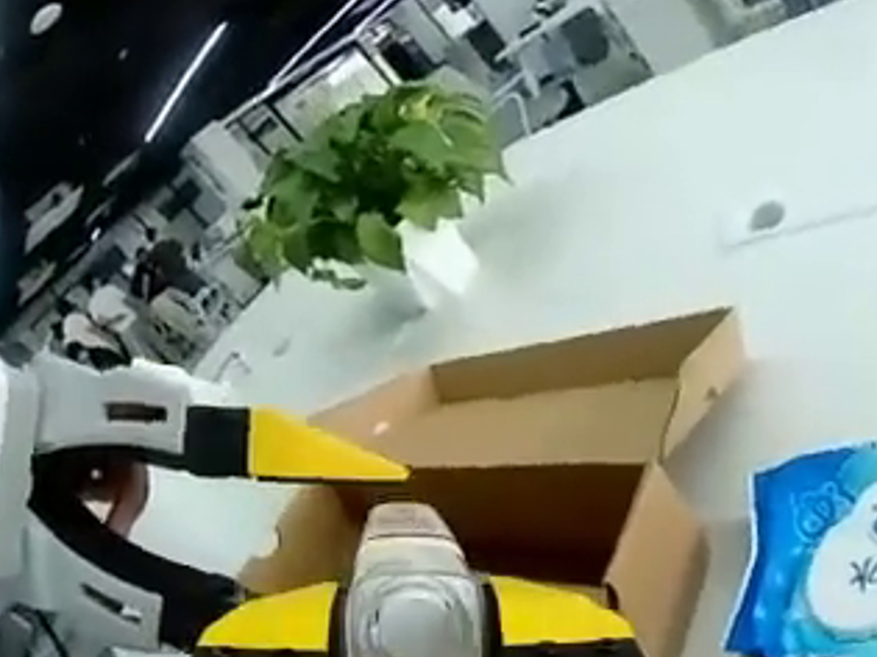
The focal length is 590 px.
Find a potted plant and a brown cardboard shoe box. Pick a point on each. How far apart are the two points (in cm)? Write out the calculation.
Potted plant: pixel (360, 201), depth ≈ 69.8 cm
Brown cardboard shoe box: pixel (619, 399), depth ≈ 39.9 cm
Gap in the image plane ≈ 29.5 cm
Depth gap = 69.8 - 39.9 = 29.9 cm
Distance = √(gap in the image plane² + depth gap²) = √(29.5² + 29.9²) = 42.0 cm
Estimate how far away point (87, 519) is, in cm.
18.2
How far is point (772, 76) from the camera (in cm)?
63.5
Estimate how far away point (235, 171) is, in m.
5.961
